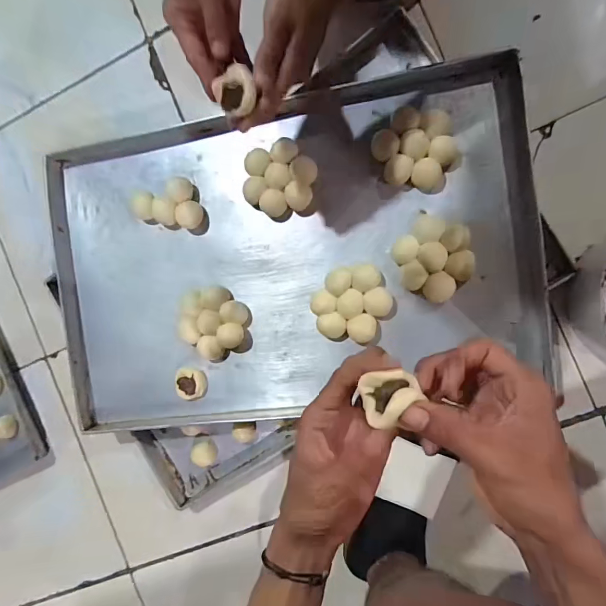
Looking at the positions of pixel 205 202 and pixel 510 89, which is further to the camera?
pixel 205 202

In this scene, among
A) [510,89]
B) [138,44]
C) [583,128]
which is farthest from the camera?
[138,44]

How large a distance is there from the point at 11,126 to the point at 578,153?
0.969 meters

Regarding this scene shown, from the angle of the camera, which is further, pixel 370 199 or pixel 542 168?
pixel 542 168

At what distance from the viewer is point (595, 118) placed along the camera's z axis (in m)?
0.583

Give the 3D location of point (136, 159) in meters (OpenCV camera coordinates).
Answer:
(-0.261, -0.227, 0.646)

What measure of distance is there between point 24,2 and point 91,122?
0.712 ft

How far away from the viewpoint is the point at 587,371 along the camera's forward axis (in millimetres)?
516

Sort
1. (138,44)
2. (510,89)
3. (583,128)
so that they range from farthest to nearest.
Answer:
(138,44) > (583,128) > (510,89)

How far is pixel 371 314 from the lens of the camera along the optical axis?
0.544 m

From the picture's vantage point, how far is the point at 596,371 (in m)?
0.512

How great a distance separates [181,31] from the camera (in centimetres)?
40.0

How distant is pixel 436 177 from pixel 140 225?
0.453 meters

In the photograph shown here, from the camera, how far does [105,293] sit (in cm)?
64.9

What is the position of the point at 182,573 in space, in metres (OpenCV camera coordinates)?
(-0.195, 0.445, 0.636)

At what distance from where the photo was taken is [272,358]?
0.592 meters

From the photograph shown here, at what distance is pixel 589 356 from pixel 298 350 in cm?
41.1

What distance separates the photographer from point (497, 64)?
498 millimetres

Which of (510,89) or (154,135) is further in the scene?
(154,135)

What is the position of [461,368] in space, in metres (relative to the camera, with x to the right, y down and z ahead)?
(0.108, 0.044, 0.254)

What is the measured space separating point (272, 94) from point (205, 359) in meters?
0.380

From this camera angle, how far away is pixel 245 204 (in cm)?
59.5

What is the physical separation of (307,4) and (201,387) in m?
0.497
